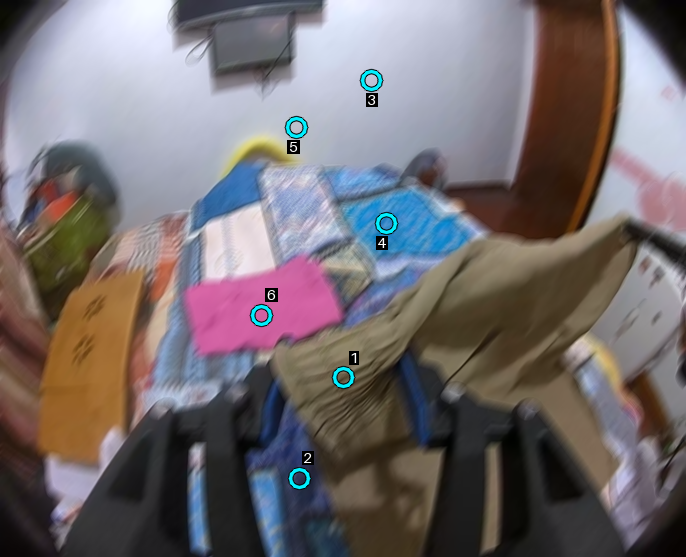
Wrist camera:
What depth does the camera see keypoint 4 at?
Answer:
565 mm
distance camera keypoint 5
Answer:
1251 mm
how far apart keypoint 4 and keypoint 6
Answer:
324 mm
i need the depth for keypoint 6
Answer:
433 mm
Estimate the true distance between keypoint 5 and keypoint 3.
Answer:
512 mm
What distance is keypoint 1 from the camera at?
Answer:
109 mm
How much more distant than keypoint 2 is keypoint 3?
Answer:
965 mm
